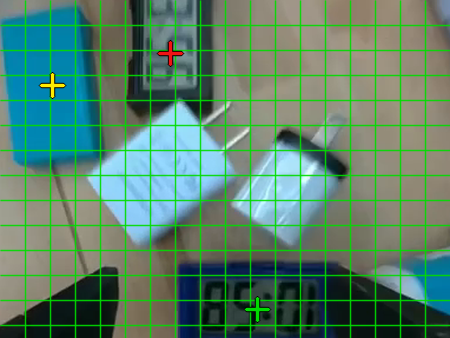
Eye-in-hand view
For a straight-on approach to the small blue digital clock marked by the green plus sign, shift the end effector 0.014 m to the right and 0.025 m down.
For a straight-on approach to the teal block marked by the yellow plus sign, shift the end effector 0.066 m to the left and 0.052 m up.
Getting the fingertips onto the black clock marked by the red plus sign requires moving 0.019 m to the left, 0.064 m up and 0.070 m forward.
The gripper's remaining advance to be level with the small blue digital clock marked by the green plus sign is 0.024 m.
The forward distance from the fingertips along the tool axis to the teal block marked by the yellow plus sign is 0.065 m.
